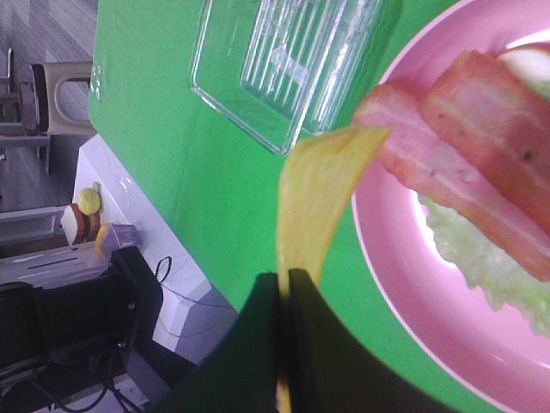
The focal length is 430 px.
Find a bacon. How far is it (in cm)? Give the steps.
Location: (423, 161)
Endpoints: (366, 97), (542, 280)
Size in the image = √((542 − 366)² + (280 − 97)²) = 254 px
True size ≈ 13.1 cm
Distance = focal length × true size ÷ size in the image = 430 × 13.1 ÷ 254 = 22.2 cm
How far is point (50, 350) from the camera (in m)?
0.46
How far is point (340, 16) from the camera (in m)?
0.30
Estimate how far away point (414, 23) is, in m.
0.27
